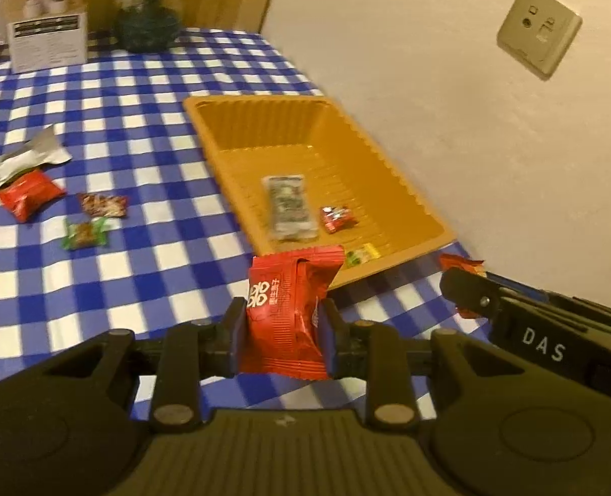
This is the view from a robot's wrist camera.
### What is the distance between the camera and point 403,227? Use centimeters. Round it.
42 cm.

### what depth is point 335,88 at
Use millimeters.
615 mm.

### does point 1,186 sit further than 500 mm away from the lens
Nope.

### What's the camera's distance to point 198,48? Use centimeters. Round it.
61 cm.

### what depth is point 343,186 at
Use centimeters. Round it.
48 cm.

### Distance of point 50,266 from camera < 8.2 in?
Nope.

